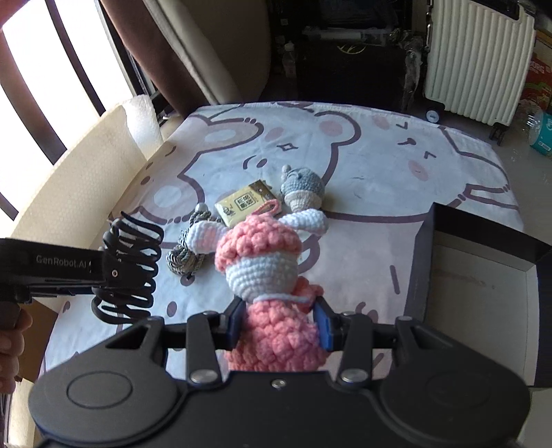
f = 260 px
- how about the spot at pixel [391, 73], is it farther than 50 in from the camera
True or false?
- False.
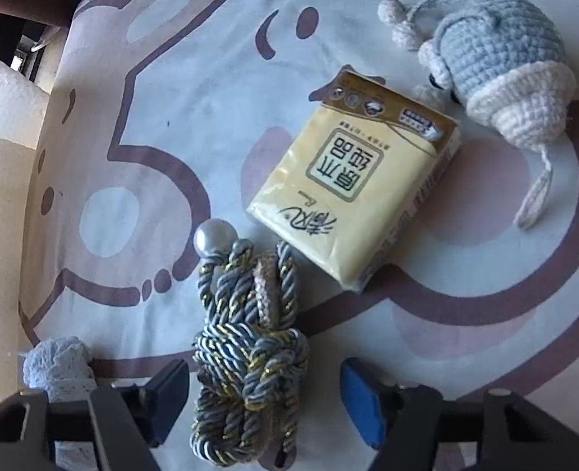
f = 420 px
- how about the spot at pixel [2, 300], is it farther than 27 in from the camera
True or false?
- False.
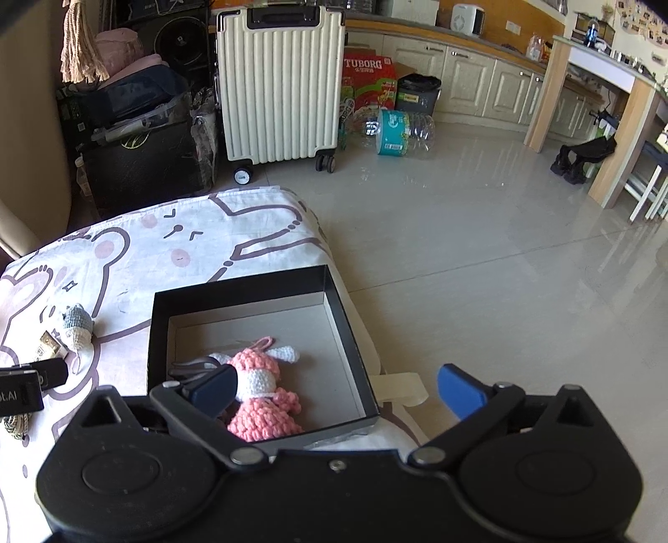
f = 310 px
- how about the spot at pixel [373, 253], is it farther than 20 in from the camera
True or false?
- True.
